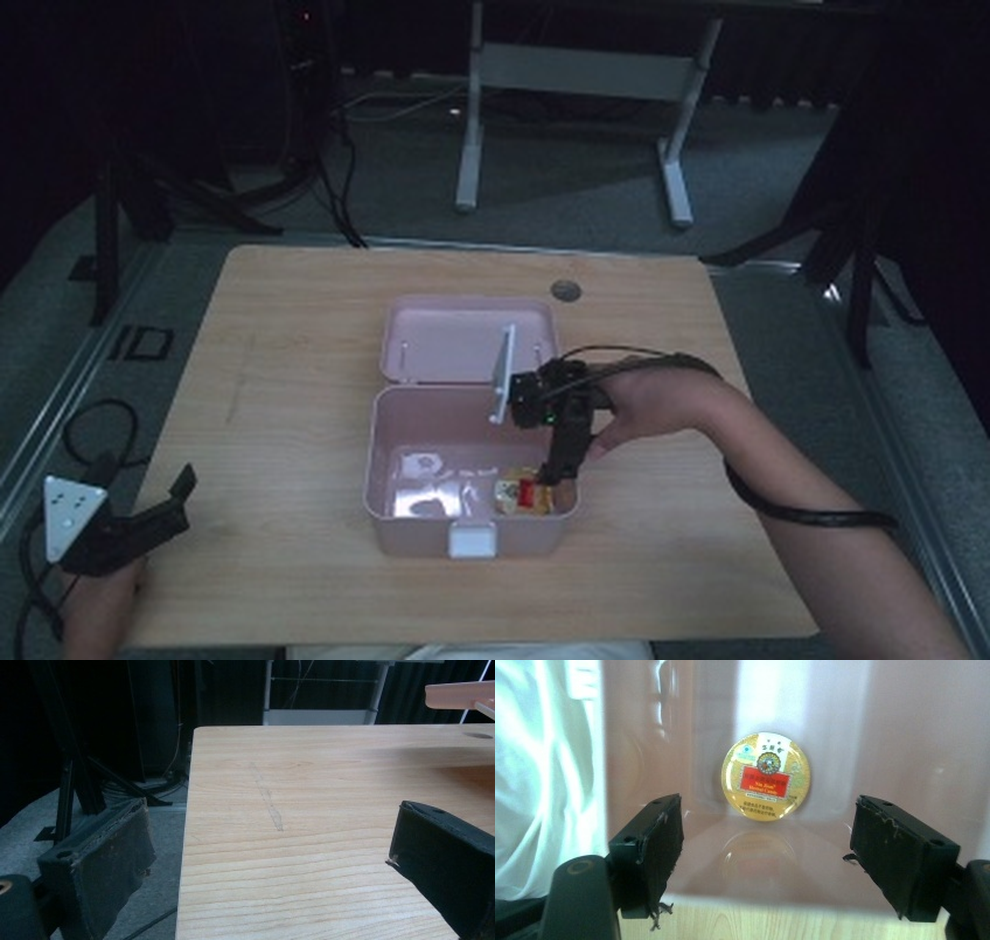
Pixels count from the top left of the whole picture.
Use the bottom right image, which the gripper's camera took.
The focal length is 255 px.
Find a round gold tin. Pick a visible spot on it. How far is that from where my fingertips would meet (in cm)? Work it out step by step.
Where the fingertips would meet: at (762, 814), depth: about 11.2 cm
Round gold tin: at (766, 776), depth: about 20.3 cm
Forward = object depth - fingertip depth = 20.3 - 11.2 = 9.1 cm
Right of the fingertips: about 1.1 cm
Down from the fingertips: about -2.5 cm
Distance = sqrt(forward^2 + right^2 + down^2) = sqrt(9.1^2 + 1.1^2 + (-2.5)^2) = 9.5 cm
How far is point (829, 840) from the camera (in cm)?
23.0
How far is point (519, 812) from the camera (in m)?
0.244
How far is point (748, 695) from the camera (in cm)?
21.2
